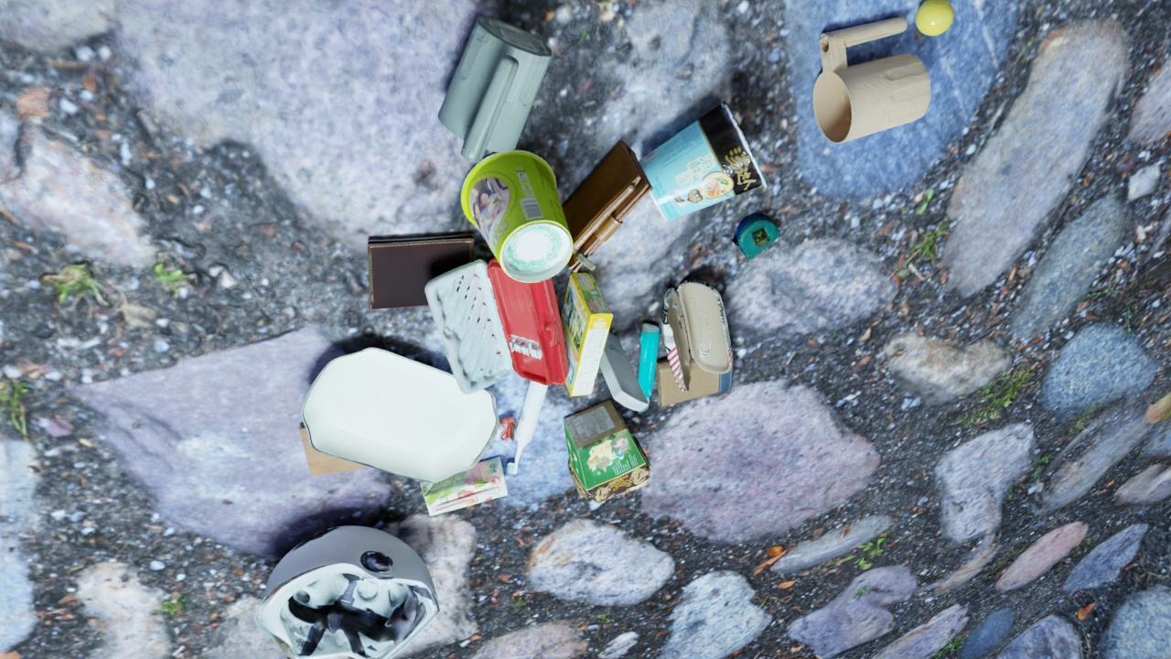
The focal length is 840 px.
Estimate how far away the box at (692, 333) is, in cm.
114.9
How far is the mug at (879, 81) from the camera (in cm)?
96.4
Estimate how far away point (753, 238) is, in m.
1.089
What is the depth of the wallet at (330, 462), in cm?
113.5
